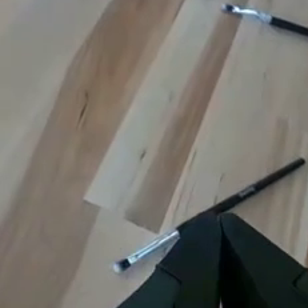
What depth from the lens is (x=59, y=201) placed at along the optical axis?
225mm

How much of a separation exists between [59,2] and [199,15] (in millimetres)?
97

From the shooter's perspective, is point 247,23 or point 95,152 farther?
point 247,23

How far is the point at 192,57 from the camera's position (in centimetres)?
29.2

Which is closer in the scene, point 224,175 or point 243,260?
point 243,260

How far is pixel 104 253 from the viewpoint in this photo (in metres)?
0.219

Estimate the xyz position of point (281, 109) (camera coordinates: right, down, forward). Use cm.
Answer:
(8.8, -3.0, 29.2)

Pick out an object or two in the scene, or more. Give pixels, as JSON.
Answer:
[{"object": "brush", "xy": [215, 209]}]

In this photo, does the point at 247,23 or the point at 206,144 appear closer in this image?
the point at 206,144

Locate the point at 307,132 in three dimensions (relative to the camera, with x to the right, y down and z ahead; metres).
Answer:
(0.105, -0.015, 0.290)

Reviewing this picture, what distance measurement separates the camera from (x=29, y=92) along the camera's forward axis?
24.9 centimetres

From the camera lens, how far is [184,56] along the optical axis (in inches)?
11.42

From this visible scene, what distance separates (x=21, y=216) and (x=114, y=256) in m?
0.049

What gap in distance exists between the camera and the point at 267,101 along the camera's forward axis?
29.2 centimetres

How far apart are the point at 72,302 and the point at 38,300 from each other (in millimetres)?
16

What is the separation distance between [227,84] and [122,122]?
8.1cm

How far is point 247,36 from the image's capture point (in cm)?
31.5

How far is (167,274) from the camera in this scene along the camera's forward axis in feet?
0.234
